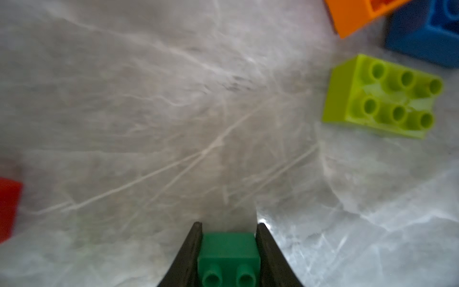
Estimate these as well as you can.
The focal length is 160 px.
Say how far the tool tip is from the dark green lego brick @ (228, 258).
0.8in
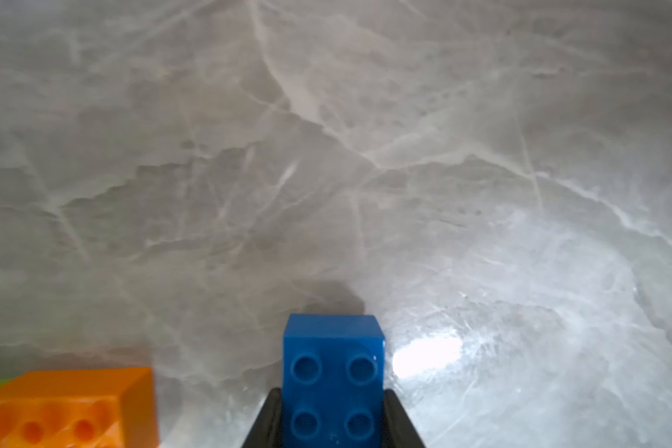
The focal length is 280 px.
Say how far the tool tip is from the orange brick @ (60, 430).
3.5in
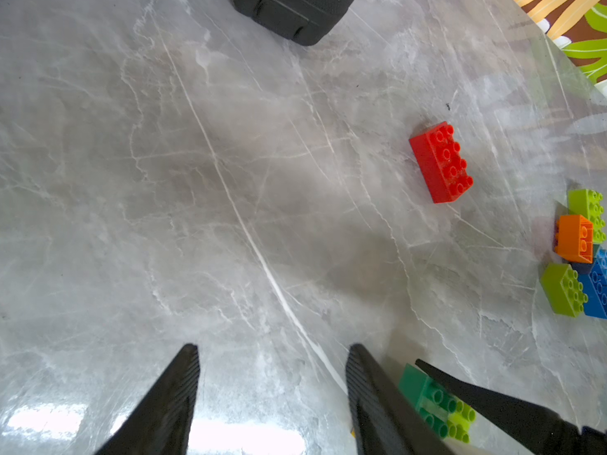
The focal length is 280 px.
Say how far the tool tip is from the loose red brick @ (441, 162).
9.2in
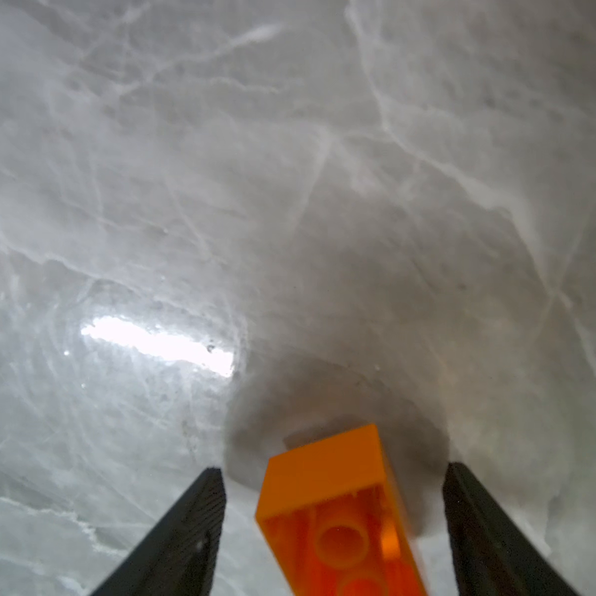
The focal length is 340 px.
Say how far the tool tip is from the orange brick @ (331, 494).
0.7in
